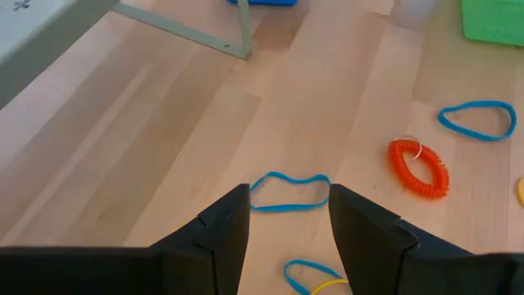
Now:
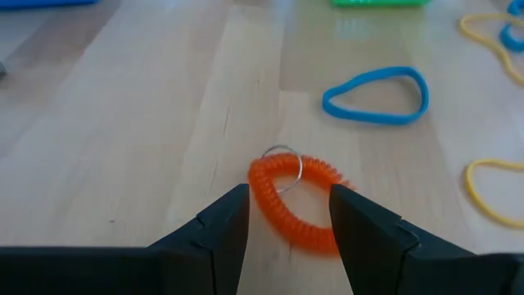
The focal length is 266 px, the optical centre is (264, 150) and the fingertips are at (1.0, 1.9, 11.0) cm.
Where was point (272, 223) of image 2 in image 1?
[398, 175]
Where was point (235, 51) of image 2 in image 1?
[386, 64]
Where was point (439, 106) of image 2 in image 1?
[520, 136]
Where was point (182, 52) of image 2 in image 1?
[351, 58]
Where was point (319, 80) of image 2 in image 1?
[441, 97]
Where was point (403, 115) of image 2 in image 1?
[491, 135]
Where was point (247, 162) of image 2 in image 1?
[388, 140]
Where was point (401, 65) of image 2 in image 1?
[502, 101]
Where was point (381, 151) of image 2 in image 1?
[468, 154]
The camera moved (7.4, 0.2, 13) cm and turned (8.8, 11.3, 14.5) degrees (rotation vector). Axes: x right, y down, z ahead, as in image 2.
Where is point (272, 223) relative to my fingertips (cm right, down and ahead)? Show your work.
In image 1: (398, 175)
Lens distortion: small
Corrected for the turn = (398, 175) rotated by (-8.8, -11.3, -14.5) degrees = (346, 187)
Parallax in x = 346 − 272 = 74 px
Pixels from centre = 346 − 264 = 82 px
Depth = (focal length × move right − pixels from centre × move ahead) ÷ parallax = (266 × 7.4 − 82 × 13) ÷ 74 = (1968.4 − 1066) ÷ 74 = 902.4 ÷ 74 = 12.2 cm
Right of the camera = (x − centre x) × depth ÷ focal length = (272 − 264) × 12.2 ÷ 266 = 0.4 cm
Down from the camera = (y − centre y) × depth ÷ focal length = (223 − 150) × 12.2 ÷ 266 = 3.3 cm
Offset = (right, down, depth) − fingertips = (0.4, 3.3, 12.2) − (1.0, 1.9, 11.0) = (-0.6, 1.4, 1.2) cm
Between the fingers? no
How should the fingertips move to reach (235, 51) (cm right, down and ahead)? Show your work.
In image 1: (386, 64)
Lens distortion: small
Corrected for the turn = (386, 64) rotated by (-8.8, -11.3, -14.5) degrees = (306, 92)
Parallax in x = 306 − 235 = 71 px
Pixels from centre = 306 − 264 = 42 px
Depth = (focal length × move right − pixels from centre × move ahead) ÷ parallax = (266 × 7.4 − 42 × 13) ÷ 71 = (1968.4 − 546) ÷ 71 = 1422.4 ÷ 71 = 20.0 cm
Right of the camera = (x − centre x) × depth ÷ focal length = (235 − 264) × 20.0 ÷ 266 = -2.2 cm
Down from the camera = (y − centre y) × depth ÷ focal length = (51 − 150) × 20.0 ÷ 266 = -7.4 cm
Offset = (right, down, depth) − fingertips = (-2.2, -7.4, 20.0) − (1.0, 1.9, 11.0) = (-3.2, -9.3, 9.0) cm
Between the fingers? no
